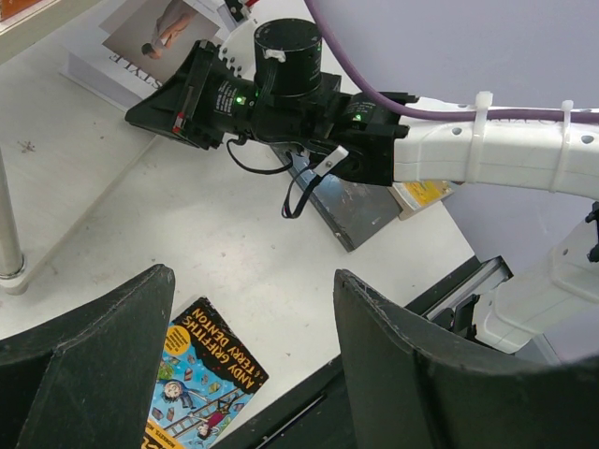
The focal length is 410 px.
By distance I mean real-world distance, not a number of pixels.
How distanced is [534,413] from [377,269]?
0.63m

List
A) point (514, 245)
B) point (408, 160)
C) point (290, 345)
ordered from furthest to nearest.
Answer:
point (514, 245)
point (290, 345)
point (408, 160)

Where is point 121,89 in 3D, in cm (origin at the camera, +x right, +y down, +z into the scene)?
(-20.6, -15.6, 45.2)

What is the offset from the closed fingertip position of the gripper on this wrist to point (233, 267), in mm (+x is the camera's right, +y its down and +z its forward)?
(-72, 39, 393)

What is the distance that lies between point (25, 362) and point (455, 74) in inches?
33.84

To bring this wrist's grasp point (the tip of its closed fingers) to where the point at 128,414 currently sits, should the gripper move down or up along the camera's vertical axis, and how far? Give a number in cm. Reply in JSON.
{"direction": "down", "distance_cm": 3.0}

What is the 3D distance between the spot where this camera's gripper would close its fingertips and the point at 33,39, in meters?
0.14

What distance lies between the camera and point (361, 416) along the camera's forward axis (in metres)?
0.10

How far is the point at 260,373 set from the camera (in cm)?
48.4

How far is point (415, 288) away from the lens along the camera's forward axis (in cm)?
69.4

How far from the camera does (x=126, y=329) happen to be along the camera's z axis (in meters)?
0.10

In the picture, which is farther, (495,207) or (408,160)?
(495,207)

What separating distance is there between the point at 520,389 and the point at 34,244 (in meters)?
0.43

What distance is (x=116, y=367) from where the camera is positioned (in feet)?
0.30

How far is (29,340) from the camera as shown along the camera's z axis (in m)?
0.07

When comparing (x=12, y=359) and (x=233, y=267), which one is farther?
(x=233, y=267)

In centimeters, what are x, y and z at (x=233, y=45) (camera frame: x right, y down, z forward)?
(-6.8, -18.3, 41.0)

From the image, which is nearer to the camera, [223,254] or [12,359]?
[12,359]

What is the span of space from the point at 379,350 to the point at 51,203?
41.3 centimetres

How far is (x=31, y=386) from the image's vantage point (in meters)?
0.06

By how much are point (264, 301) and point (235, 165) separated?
0.21 meters

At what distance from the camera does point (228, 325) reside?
0.51m

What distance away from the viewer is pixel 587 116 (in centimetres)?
31.1

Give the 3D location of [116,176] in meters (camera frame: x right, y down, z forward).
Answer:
(-0.208, -0.055, 0.444)

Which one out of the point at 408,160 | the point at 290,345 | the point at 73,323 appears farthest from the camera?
the point at 290,345

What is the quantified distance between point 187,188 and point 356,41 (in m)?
0.58

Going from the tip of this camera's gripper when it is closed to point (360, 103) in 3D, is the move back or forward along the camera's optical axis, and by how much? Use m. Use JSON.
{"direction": "forward", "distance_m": 0.204}
